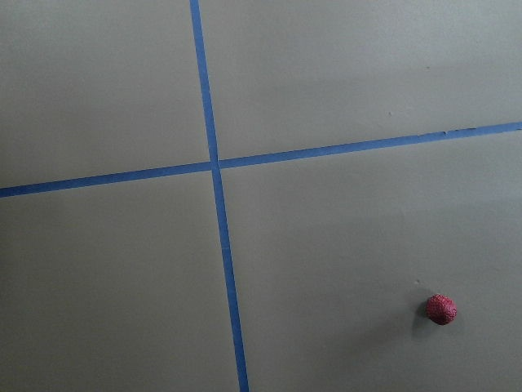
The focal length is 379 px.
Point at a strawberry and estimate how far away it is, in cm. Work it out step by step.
Pixel: (440, 309)
Endpoints: (435, 322), (447, 297)
Size in pixels = sqrt((447 - 435)^2 + (322 - 297)^2) = 28 px
Actual size ≈ 2.9 cm
Distance from the camera = focal length * actual size / size in pixels = 379 * 2.9 / 28 = 39.3 cm
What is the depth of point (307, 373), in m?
0.410
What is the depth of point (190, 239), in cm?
41.5
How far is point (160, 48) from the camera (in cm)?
42.8
